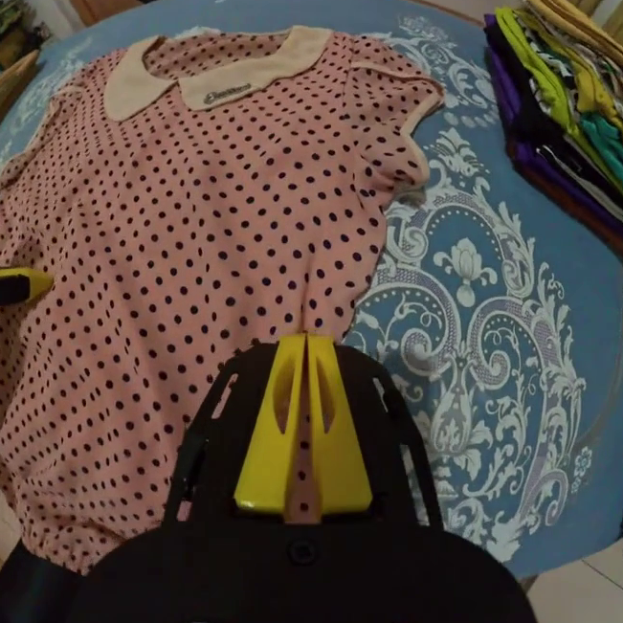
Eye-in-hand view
(1) what is distance of the surface at 173,215 to the camera
Report lengths in cm. Number only.
Solution: 29.5
(2) Give me the direct distance from the surface at 117,232 to the surface at 500,297. Report lengths in cm. Number only.
Solution: 50.5
(3) Estimate how far from the lens the surface at 319,254 is. Report lengths in cm. Number only.
Solution: 28.5
(4) Depth reading at the surface at 117,232? Report lengths in cm. Number only.
Solution: 29.8
(5) Estimate, in the real 3D scene, the distance from the surface at 173,215 to the surface at 319,254. Report lengths in cm. Number only.
Solution: 18.5
